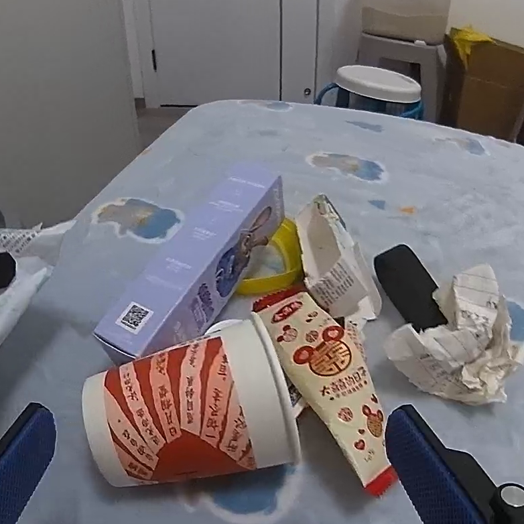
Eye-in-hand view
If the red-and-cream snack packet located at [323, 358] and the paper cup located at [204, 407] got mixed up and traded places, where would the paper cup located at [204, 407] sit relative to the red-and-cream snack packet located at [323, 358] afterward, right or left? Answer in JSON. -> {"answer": "right"}
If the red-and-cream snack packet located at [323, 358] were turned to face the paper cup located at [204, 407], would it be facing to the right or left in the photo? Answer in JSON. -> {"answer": "left"}
